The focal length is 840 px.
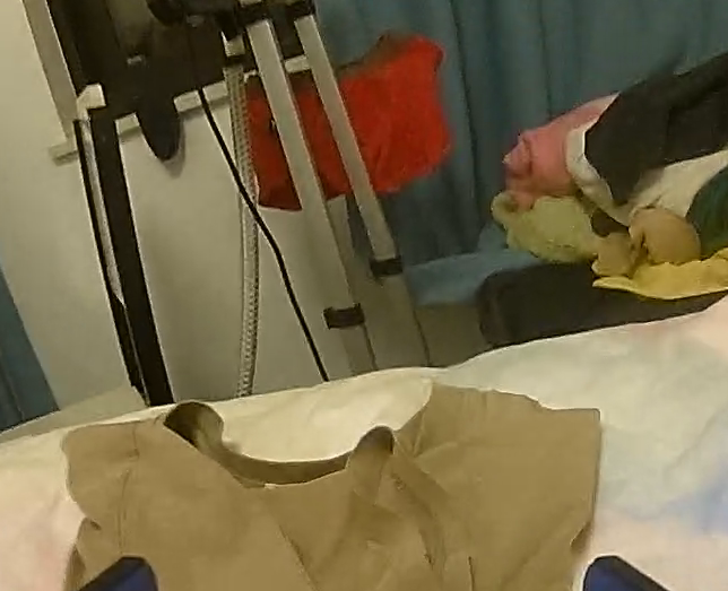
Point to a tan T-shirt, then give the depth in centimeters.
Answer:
[357,562], 36.5 centimeters

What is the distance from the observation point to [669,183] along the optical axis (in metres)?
1.053

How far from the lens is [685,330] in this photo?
0.510 metres

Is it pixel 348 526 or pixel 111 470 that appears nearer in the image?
pixel 348 526

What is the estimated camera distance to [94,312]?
1839 millimetres

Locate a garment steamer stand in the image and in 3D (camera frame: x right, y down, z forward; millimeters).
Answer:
[297, 124], at (-81, -212, 1023)

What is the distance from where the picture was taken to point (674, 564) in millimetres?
328

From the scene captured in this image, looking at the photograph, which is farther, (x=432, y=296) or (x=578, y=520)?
(x=432, y=296)

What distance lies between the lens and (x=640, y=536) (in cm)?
35.4

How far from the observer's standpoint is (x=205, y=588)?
371 mm

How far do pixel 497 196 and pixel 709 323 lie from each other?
0.887 meters

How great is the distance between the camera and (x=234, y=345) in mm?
1761

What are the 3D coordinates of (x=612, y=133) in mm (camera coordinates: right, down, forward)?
(334, -223, 1090)

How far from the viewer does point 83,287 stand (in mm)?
1825

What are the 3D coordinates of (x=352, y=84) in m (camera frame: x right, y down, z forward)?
(-0.017, -0.300, 1.165)

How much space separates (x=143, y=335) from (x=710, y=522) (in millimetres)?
956

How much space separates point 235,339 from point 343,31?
2.265ft

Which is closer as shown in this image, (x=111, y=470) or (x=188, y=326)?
(x=111, y=470)

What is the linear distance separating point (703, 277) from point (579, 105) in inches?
21.09
